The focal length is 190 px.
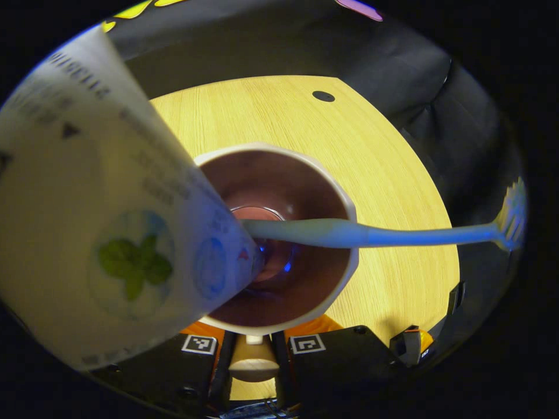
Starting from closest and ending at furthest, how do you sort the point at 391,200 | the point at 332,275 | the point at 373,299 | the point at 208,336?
the point at 208,336 < the point at 332,275 < the point at 373,299 < the point at 391,200

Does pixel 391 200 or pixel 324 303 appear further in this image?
pixel 391 200

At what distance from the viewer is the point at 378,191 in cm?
27.8

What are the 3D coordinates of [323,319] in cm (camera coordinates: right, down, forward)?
(2.5, 6.3, 7.8)

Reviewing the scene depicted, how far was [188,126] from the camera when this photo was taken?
10.87 inches

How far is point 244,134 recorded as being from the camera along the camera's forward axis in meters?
0.285

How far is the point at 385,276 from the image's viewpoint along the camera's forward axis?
21.0 centimetres

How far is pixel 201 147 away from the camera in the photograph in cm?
26.6

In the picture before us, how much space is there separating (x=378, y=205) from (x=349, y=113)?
0.236 metres

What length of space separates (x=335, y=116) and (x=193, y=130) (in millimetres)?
277

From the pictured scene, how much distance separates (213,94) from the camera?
1.015 ft

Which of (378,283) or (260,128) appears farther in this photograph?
(260,128)

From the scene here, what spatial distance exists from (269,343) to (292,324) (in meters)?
0.015

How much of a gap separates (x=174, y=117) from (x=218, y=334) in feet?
1.270

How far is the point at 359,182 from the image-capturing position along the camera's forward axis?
0.279 meters

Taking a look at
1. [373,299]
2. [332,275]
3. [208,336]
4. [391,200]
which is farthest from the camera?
[391,200]

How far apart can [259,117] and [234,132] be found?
0.061 metres

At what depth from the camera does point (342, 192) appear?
8.9 centimetres

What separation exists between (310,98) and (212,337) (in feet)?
1.457

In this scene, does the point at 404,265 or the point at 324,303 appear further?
the point at 404,265

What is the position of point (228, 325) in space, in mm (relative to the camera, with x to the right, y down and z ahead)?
(-20, 57, 63)

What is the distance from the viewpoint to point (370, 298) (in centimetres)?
19.2

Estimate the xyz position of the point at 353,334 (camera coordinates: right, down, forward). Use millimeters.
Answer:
(37, 65, 62)
